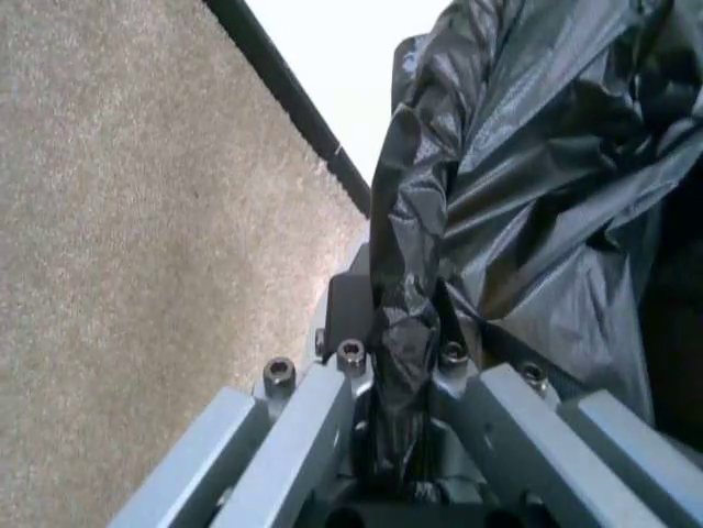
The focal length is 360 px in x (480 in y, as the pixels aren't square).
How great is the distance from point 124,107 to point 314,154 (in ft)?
1.038

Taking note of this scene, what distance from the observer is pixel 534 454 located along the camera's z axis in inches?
2.63

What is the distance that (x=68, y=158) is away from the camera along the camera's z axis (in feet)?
1.167

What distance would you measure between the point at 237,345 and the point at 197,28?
0.329 meters

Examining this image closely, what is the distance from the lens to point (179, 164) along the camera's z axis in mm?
449

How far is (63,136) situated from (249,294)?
0.861ft

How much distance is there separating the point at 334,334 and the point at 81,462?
1.302 feet

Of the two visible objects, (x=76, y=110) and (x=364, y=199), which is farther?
(x=364, y=199)

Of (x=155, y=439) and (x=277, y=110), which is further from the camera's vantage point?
(x=277, y=110)

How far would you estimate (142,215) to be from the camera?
41.2cm

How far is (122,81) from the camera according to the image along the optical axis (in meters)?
0.396

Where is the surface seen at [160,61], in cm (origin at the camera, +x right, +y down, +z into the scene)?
(-23.1, -18.7, 42.9)

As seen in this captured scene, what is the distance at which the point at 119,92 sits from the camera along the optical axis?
393 mm

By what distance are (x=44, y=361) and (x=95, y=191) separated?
0.134 meters

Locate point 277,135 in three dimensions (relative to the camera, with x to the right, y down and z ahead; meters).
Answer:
(-0.118, -0.159, 0.578)

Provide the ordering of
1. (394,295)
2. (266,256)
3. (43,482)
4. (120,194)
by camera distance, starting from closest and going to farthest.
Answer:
(394,295), (43,482), (120,194), (266,256)

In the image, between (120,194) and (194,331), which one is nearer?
(120,194)

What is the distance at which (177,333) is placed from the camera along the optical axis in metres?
0.444

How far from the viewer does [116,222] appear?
39.1 cm

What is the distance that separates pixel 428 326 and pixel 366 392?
0.022 metres

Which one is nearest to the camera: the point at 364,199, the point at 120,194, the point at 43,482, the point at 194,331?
the point at 43,482

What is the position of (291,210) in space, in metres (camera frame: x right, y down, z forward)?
(-0.099, -0.071, 0.607)

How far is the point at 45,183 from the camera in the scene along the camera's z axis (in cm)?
34.1
